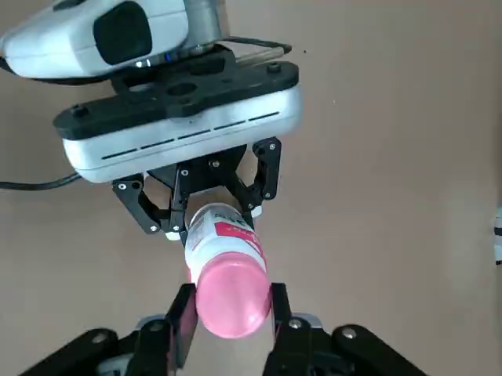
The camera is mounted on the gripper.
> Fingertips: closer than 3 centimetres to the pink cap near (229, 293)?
yes
